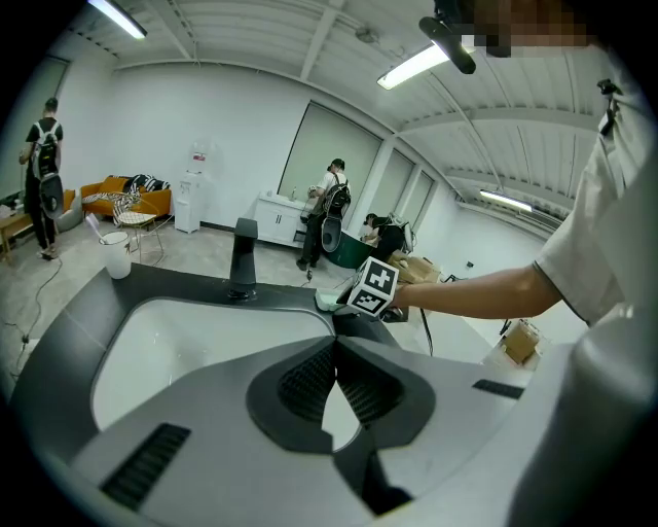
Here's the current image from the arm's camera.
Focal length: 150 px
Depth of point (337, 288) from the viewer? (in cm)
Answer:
207 centimeters, roughly.
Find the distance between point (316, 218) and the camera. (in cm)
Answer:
Estimated at 201 centimeters.
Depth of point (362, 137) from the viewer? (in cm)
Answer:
244 centimeters, roughly.
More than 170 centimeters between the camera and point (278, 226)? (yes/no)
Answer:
yes
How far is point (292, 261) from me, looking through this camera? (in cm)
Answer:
About 226 centimeters.
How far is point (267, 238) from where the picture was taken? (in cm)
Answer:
Looks like 223 centimeters.
